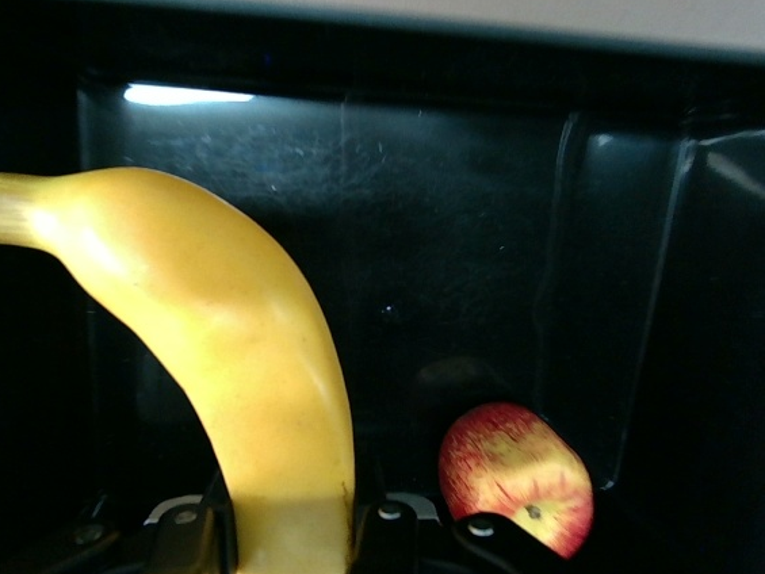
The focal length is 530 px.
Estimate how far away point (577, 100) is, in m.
0.251
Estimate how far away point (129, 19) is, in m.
0.157
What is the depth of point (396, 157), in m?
0.257
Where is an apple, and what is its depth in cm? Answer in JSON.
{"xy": [508, 466], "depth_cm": 23.4}
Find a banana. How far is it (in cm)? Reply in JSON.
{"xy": [213, 295], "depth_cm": 11.8}
